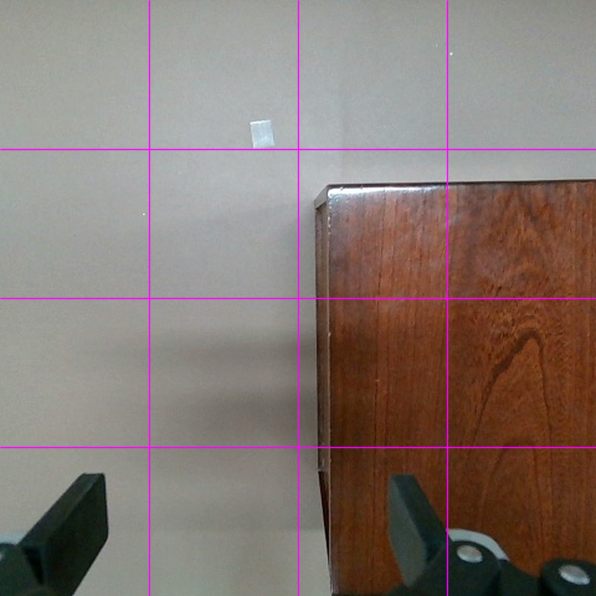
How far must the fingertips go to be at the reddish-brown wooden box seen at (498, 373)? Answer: 278 millimetres.
